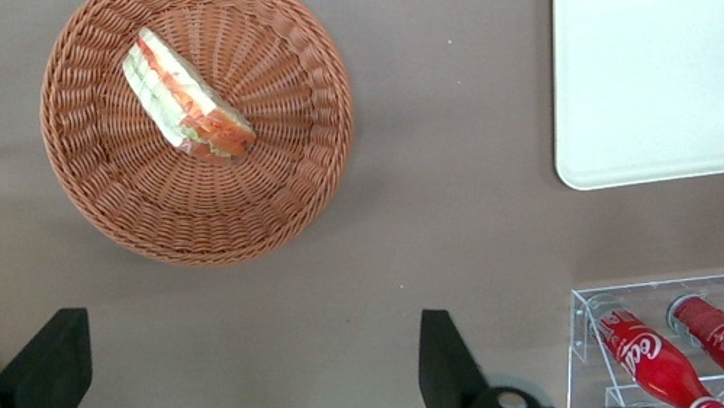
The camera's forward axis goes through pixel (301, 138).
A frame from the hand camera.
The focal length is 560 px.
Suppose the camera sits at the origin with axes x right, y down, z forward. Where, in mm, is the sandwich?
Answer:
(-94, -32, 461)
